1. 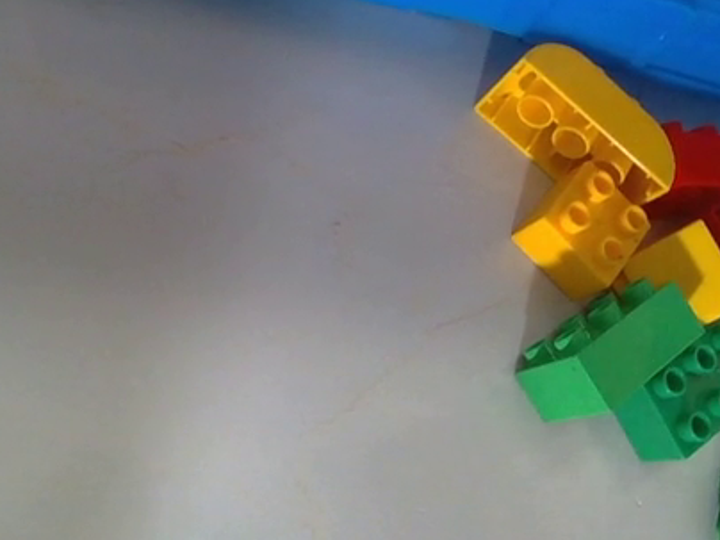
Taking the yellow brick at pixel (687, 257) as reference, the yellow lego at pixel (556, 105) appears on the left side in the photo.
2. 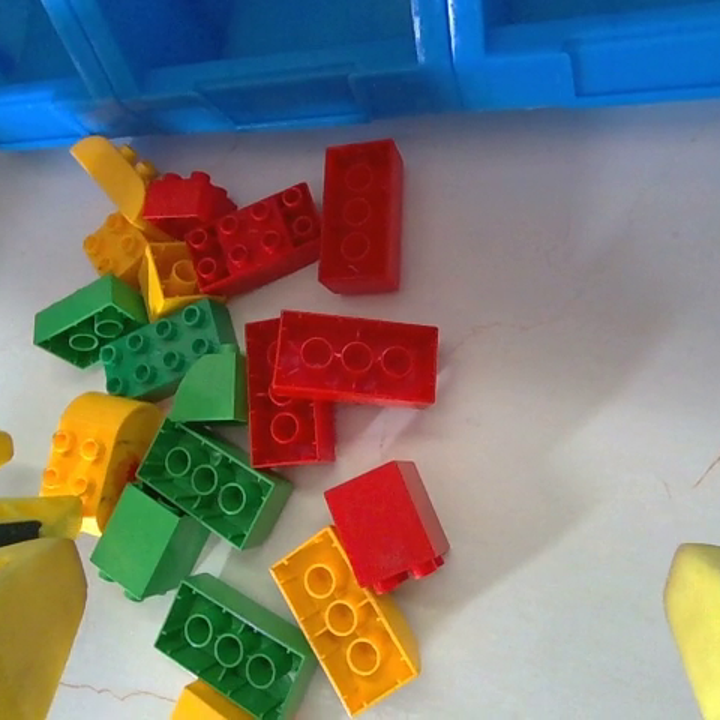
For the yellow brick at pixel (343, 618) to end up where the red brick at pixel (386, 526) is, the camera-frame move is 17mm right, 40mm up and 11mm back.
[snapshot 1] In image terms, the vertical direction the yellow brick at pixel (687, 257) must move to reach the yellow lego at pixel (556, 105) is up.
